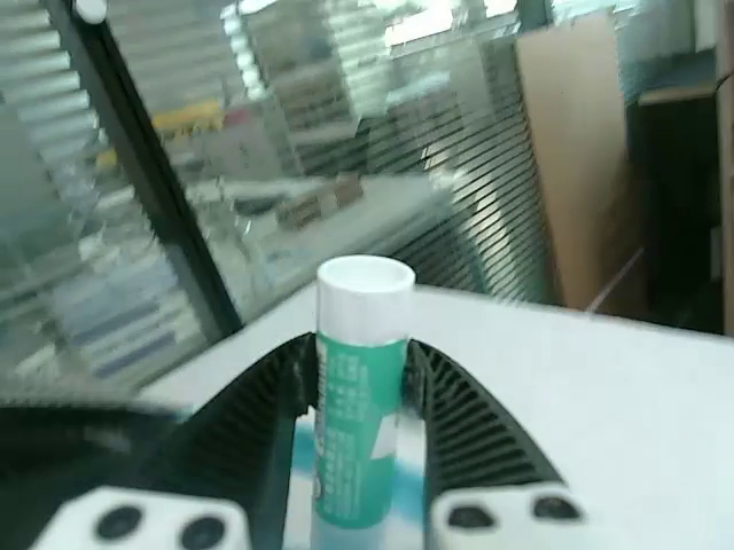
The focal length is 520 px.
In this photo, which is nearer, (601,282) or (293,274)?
(293,274)

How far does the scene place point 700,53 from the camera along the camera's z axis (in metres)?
1.686

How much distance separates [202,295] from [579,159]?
3.029 feet

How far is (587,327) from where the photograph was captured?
0.503m

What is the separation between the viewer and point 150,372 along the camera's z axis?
2.199 feet

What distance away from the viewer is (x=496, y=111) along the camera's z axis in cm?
103.3

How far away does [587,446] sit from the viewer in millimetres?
377

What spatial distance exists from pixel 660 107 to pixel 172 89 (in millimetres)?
1307

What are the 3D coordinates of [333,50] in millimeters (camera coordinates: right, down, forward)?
(-67, -337, 778)

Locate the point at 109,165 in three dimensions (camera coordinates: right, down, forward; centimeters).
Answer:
(-31.2, -12.8, 60.5)

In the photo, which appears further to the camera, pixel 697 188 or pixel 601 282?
pixel 697 188

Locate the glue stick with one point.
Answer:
(361, 401)

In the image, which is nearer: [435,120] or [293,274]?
[293,274]

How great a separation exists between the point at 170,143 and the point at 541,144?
0.768 meters

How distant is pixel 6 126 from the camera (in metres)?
0.534

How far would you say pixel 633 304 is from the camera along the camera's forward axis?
1454 millimetres

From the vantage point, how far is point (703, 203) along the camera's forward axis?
5.184ft

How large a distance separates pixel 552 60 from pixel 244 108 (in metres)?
0.717
